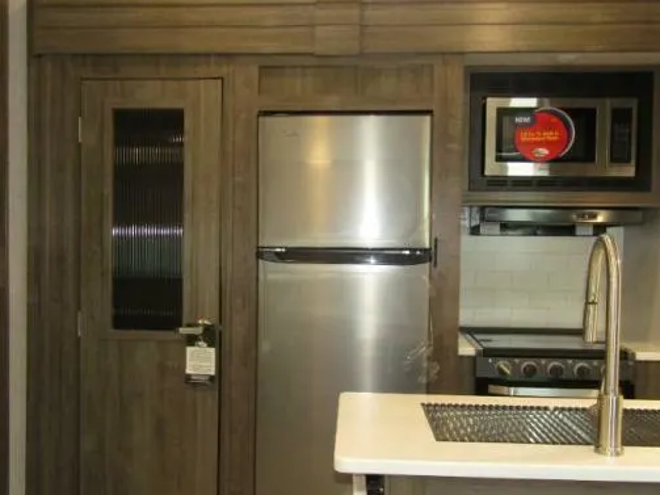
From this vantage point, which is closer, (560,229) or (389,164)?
(389,164)

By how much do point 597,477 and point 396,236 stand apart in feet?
4.70

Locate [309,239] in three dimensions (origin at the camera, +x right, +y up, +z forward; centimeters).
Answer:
(-8, 3, 268)

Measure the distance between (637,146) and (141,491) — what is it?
94.8 inches

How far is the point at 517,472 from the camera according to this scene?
4.42ft

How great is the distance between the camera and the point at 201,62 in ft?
8.95

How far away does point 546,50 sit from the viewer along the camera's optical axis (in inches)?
105

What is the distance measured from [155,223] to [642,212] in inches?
79.0

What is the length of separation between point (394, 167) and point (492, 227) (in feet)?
2.47

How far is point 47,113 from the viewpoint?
108 inches

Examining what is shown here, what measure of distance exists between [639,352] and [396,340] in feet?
3.12

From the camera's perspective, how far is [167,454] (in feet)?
8.92

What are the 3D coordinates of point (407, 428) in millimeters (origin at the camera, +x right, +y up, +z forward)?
(173, -406, 1577)

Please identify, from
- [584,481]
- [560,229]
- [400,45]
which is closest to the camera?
[584,481]

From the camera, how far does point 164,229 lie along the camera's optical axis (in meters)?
2.72

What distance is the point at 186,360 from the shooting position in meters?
2.70

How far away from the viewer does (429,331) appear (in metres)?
2.69

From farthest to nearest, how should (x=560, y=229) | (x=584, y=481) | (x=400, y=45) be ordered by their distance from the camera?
(x=560, y=229) → (x=400, y=45) → (x=584, y=481)

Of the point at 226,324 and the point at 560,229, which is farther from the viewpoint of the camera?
the point at 560,229

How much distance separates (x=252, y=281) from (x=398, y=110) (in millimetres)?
849

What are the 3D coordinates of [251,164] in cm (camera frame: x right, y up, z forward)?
(-30, 31, 271)

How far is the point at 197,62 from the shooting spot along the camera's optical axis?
2.73 metres
